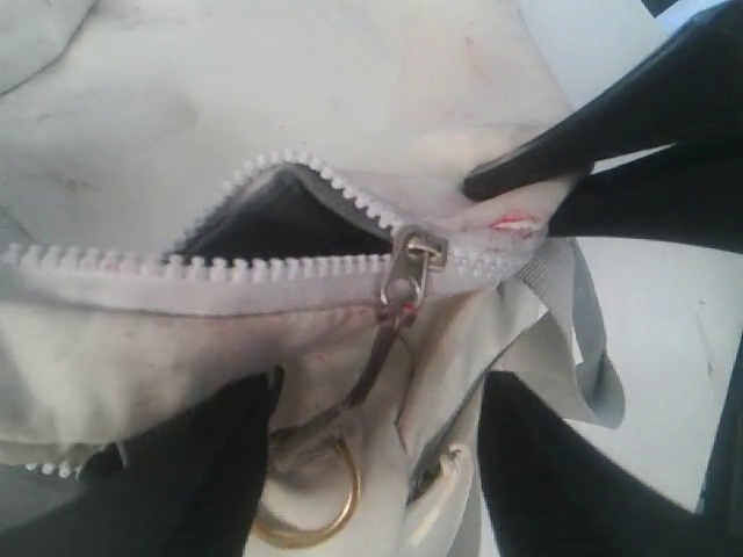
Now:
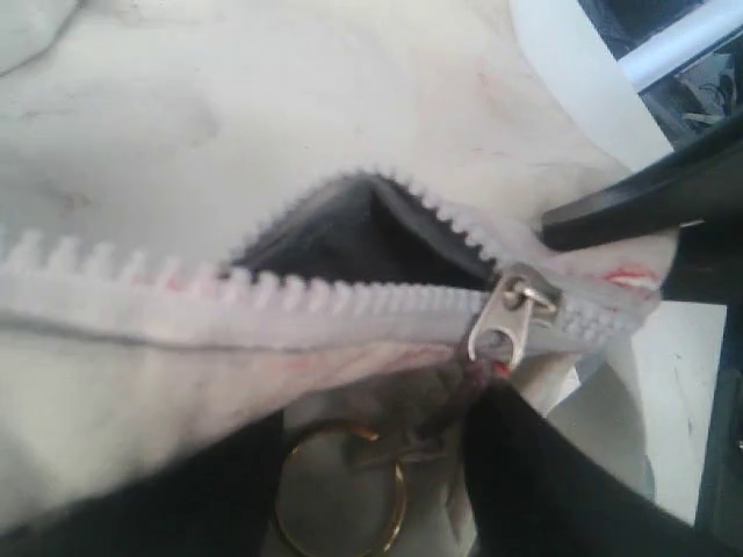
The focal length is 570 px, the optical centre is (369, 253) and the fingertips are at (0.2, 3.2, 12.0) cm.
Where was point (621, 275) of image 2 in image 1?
[503, 222]
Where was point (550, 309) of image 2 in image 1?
[439, 257]
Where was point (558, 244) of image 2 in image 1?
[477, 195]
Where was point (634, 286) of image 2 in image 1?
[514, 228]
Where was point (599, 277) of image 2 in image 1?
[486, 226]
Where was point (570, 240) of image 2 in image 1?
[487, 191]
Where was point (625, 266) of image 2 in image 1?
[508, 213]
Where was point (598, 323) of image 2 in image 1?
[483, 262]
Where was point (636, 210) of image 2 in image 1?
[527, 163]
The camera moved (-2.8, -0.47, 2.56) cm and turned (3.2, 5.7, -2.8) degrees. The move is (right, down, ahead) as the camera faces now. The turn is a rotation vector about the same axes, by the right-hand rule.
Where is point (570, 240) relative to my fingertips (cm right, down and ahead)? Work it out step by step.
Same point in image 1: (487, 191)
Lens distortion: small
Corrected for the turn = (487, 191) rotated by (-3.2, -5.7, 2.8) degrees = (431, 228)
Disparity in x = 431 - 570 = -139 px
Pixels from centre = 431 - 369 = 62 px
Depth = (focal length * move right - pixels from centre * move ahead) / disparity = (570 * (-2.8) - 62 * 2.56) / (-139) = (-1596 - 158.72) / (-139) = -1754.72 / (-139) = 12.6 cm
Right of the camera = (x - centre x) * depth / focal length = (570 - 369) * 12.6 / 570 = 4.4 cm
Down from the camera = (y - centre y) * depth / focal length = (240 - 253) * 12.6 / 570 = -0.3 cm
Offset = (right, down, depth) - fingertips = (4.4, -0.3, 12.6) - (0.2, 3.2, 12.0) = (4.2, -3.5, 0.6) cm
Would the fingertips close on that exact spot? no
